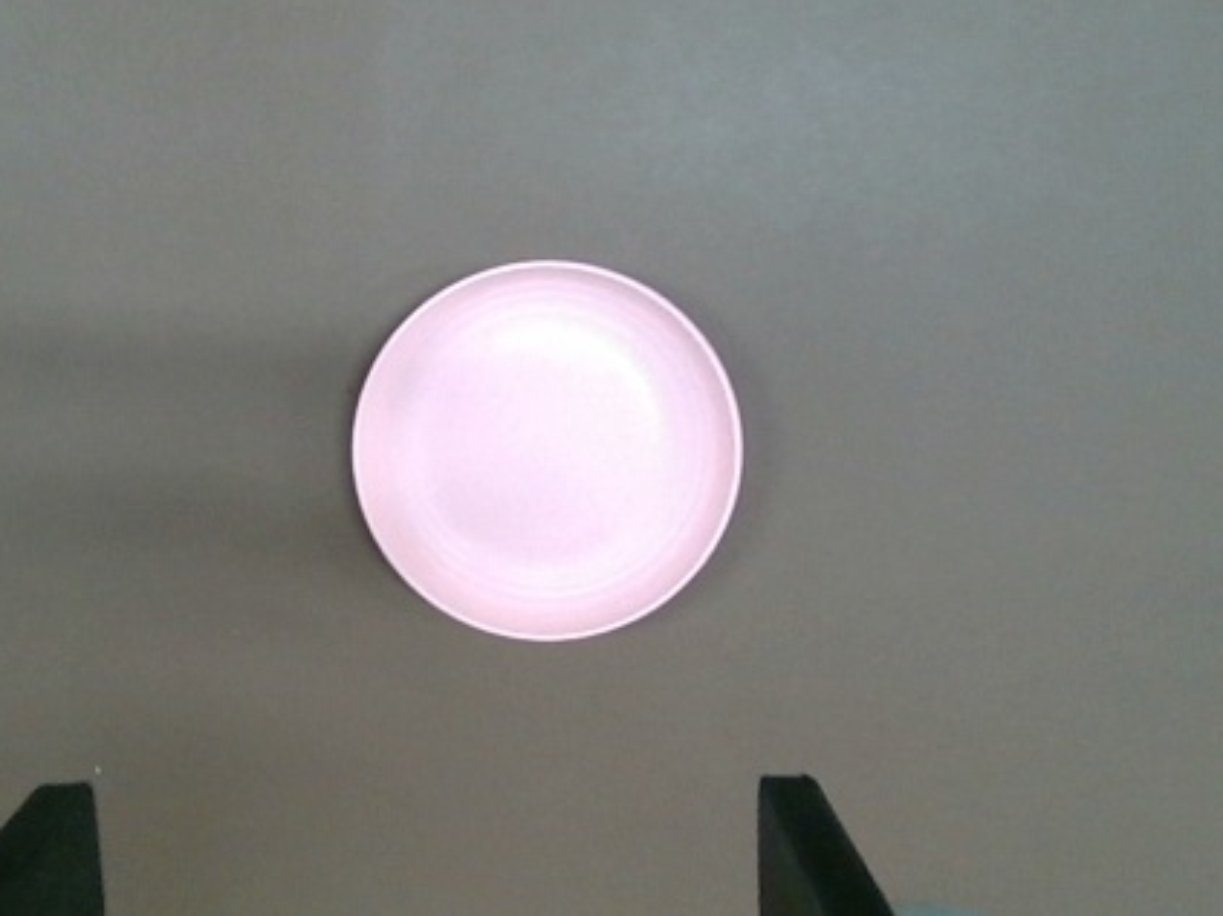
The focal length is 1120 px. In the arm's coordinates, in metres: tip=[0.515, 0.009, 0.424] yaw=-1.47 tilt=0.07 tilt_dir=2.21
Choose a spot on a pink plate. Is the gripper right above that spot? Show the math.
Pink plate: at (545, 417)
Where the gripper would land: (526, 386)
Gap right in the picture ≈ 0.009 m
Gap up in the picture ≈ -0.016 m
Picture right, in the arm's axes = (cos(yaw), sin(yaw)) = (cos(-1.47), sin(-1.47)) = (0.101, -0.995)
Picture up, in the arm's axes = (-sin(yaw), cos(yaw)) = (0.995, 0.101)
Move = gap right × picture right + gap up × picture up = 0.009 × (0.101, -0.995) + (-0.016) × (0.995, 0.101) = (-0.015, -0.011) m
New position = tip + move = (0.515, 0.009) + (-0.015, -0.011) = (0.500, -0.002) m
Length of the move = √((-0.015)² + (-0.011)²) = 0.019 m
Lined up (within 0.02 m)? 0.019 < 0.02, so yes
